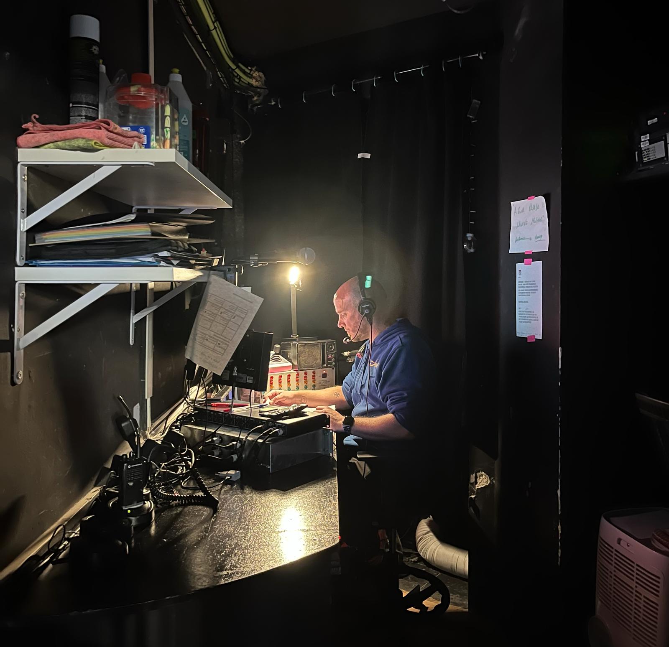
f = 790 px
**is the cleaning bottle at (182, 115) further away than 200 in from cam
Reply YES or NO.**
NO

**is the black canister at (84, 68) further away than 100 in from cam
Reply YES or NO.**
NO

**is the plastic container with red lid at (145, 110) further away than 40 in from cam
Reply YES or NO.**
YES

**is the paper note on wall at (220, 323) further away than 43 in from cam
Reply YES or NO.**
YES

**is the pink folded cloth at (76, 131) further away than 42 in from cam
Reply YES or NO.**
YES

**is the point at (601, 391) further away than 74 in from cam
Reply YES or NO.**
YES

